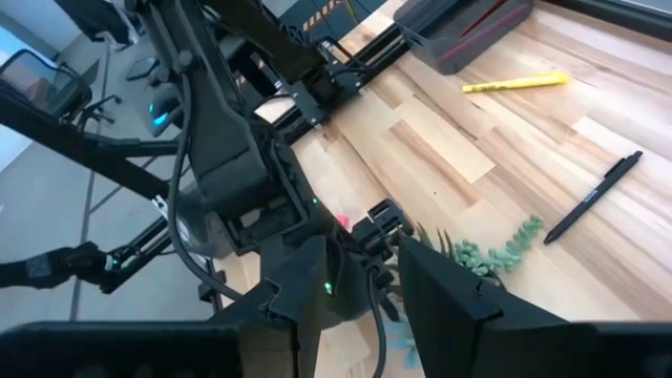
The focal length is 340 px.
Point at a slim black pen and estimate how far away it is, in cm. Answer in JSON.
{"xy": [626, 163], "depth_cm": 37.8}
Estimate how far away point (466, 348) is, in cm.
6.5
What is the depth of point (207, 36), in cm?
28.0
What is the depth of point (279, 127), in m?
0.71
